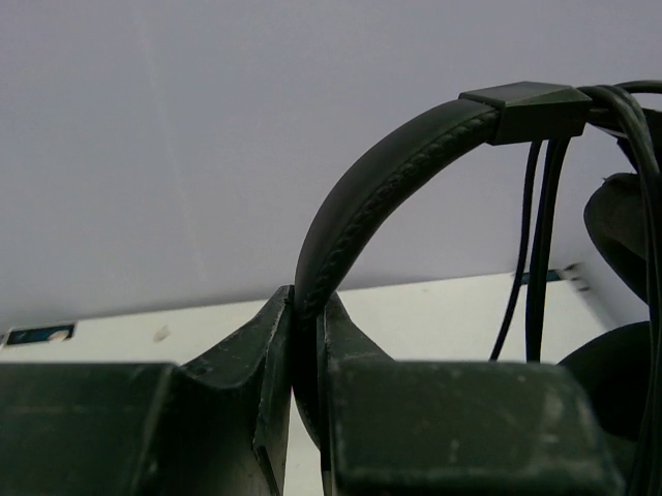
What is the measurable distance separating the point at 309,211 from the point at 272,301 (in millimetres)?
540

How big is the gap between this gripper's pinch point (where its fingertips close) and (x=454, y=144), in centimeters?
7.6

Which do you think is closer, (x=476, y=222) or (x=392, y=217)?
(x=392, y=217)

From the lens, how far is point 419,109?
1.827 ft

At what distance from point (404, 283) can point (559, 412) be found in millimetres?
816

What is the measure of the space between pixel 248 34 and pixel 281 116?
10.6 centimetres

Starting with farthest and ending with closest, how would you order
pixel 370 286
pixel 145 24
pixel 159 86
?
1. pixel 370 286
2. pixel 159 86
3. pixel 145 24

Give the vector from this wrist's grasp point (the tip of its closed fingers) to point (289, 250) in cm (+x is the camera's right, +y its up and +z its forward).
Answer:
(-5.5, 1.9, 56.7)

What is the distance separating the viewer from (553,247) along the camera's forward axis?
0.835 m

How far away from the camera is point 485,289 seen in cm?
81.5

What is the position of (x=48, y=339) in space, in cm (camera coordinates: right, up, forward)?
(-48.0, -15.3, 70.1)

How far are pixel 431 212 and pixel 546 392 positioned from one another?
698 mm

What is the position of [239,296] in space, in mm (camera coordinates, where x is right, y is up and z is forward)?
(-162, -85, 784)

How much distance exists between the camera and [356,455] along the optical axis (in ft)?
0.098

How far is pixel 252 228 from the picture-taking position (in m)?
0.667

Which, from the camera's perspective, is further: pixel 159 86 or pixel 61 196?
pixel 61 196

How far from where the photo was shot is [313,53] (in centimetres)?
48.2

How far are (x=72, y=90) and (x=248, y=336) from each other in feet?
1.640

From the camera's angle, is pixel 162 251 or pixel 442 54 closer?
pixel 442 54

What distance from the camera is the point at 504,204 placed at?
71.9 cm

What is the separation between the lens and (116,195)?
0.573m

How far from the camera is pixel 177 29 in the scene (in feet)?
1.443

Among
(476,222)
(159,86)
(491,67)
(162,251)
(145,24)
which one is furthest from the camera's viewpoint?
(476,222)

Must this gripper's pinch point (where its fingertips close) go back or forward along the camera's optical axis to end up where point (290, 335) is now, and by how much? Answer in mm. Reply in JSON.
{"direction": "back", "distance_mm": 44}

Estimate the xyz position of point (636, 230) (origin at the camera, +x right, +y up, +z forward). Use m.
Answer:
(0.096, 0.006, 0.124)

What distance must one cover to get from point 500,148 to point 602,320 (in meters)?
0.422

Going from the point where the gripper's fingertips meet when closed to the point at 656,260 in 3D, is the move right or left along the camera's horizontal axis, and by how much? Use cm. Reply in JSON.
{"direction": "right", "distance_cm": 10.0}
